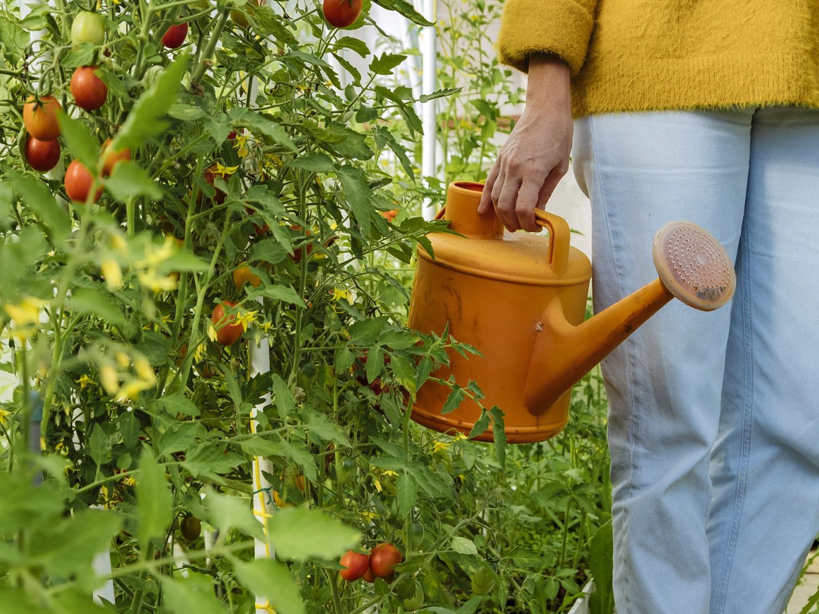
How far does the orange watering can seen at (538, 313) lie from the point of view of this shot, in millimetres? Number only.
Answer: 2057
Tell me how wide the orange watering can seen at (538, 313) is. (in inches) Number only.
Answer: 14.0
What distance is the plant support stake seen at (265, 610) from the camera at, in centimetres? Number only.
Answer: 184.9
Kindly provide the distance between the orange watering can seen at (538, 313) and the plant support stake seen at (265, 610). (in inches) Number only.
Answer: 18.1
